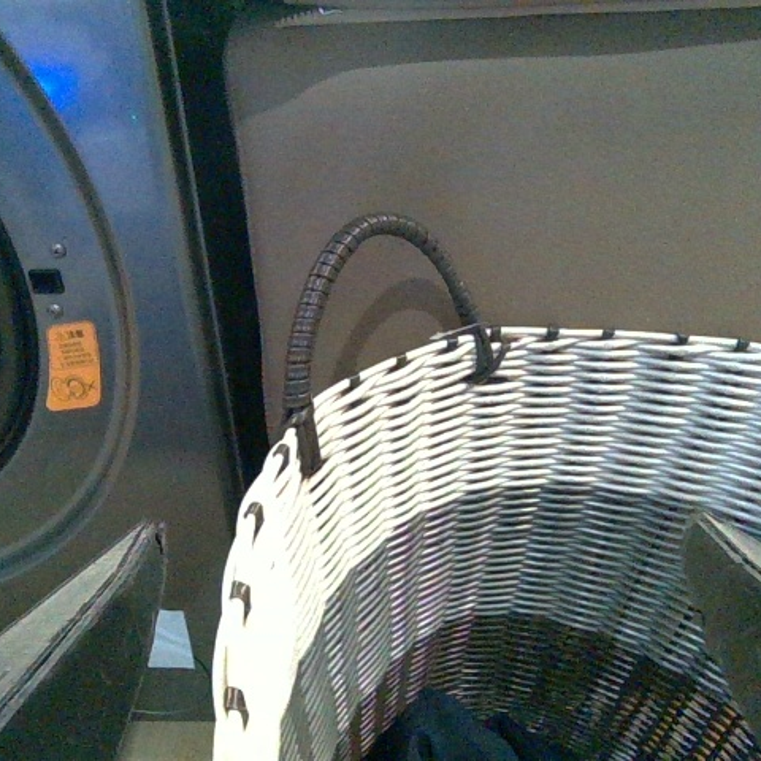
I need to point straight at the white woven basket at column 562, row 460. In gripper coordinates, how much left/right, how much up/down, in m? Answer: The alignment correction needed for the white woven basket at column 562, row 460 in the gripper frame is 0.128 m to the right and 0.182 m down.
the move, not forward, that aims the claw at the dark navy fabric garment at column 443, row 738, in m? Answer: Translate 0.053 m to the right and 0.365 m down.
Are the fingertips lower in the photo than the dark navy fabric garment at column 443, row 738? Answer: No.
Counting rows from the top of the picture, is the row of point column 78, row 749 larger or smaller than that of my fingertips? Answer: The row number is larger for point column 78, row 749.
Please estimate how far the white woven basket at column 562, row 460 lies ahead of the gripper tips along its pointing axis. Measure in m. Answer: Looks like 0.263 m.
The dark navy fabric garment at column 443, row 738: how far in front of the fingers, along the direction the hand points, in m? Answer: 0.183 m along the approach axis.
